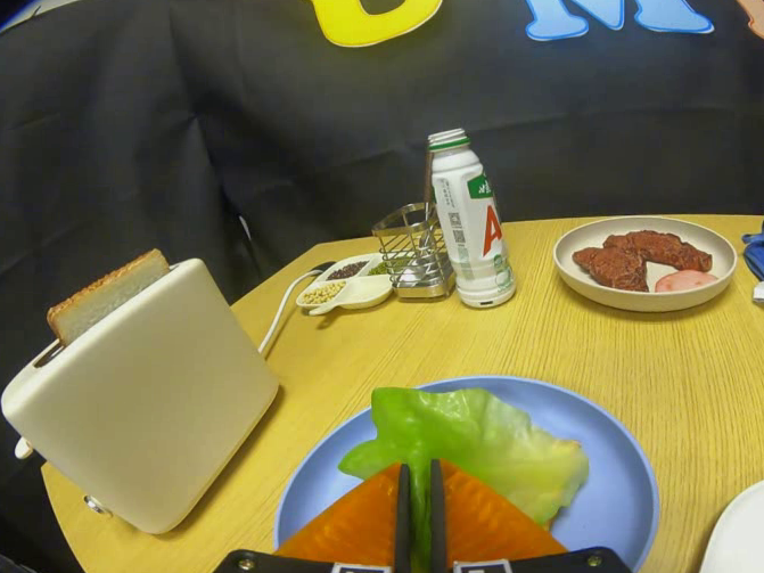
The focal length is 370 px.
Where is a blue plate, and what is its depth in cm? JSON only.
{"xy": [617, 474], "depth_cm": 15.9}
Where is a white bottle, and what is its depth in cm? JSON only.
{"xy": [471, 223], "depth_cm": 34.0}
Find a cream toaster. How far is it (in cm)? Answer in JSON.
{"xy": [156, 406], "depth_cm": 20.5}
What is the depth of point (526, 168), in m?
0.576
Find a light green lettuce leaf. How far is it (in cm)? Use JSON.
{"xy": [475, 440], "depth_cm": 15.5}
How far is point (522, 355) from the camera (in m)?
0.304
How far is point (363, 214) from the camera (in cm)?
75.7
